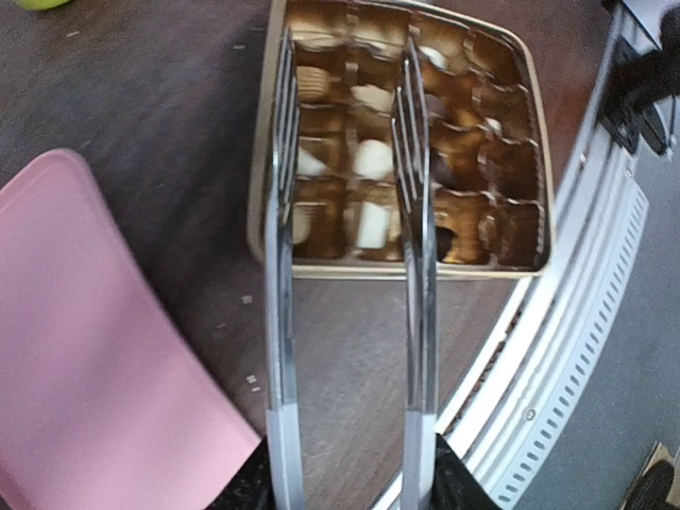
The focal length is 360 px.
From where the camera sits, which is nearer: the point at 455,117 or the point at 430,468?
the point at 430,468

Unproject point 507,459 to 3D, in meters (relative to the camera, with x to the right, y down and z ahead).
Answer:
(0.130, 0.160, 0.246)

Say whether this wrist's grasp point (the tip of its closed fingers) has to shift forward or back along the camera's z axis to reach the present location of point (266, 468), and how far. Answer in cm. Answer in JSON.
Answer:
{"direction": "back", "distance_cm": 2.1}

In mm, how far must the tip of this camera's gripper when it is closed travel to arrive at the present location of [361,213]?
134

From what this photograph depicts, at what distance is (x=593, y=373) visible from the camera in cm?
27.0

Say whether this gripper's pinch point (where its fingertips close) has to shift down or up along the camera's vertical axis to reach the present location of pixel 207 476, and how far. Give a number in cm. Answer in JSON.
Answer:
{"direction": "down", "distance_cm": 8.8}

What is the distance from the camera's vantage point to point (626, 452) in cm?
28.0

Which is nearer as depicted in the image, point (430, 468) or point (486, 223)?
point (430, 468)

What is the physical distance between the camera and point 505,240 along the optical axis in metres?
0.22

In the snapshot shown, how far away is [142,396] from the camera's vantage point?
0.630 ft

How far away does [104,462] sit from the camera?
0.18 metres

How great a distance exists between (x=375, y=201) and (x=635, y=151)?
33.9 cm

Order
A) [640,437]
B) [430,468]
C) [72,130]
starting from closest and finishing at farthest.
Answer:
[430,468]
[72,130]
[640,437]

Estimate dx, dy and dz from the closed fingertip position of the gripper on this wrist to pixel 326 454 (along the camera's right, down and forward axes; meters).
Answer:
(-0.017, 0.075, 0.126)

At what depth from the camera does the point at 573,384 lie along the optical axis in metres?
0.26

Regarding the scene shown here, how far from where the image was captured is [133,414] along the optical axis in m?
0.19

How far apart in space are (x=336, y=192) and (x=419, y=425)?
0.485 feet

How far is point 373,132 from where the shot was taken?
0.21m

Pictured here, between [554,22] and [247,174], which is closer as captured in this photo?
[247,174]

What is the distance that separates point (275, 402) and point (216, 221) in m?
0.16

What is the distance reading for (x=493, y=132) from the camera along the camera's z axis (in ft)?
0.66

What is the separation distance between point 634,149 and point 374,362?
0.37m

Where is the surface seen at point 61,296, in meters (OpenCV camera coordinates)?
(-0.191, 0.021, 0.182)

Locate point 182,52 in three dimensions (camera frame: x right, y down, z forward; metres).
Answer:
(-0.123, -0.156, 0.210)

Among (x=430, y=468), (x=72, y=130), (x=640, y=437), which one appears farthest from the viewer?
(x=640, y=437)

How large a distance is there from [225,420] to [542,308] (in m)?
0.25
